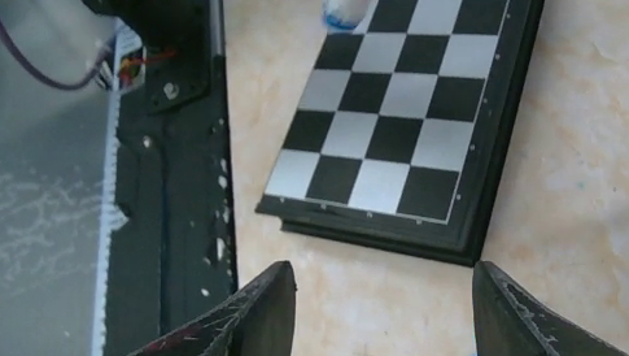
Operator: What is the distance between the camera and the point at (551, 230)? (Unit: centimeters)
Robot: About 34.2 cm
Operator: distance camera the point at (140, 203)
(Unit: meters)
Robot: About 0.515 m
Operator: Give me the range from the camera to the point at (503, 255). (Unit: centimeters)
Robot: About 35.0 cm
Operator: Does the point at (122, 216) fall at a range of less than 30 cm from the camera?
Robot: No
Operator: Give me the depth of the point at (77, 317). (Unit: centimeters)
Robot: About 49.0 cm
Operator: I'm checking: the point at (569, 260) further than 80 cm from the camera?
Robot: No
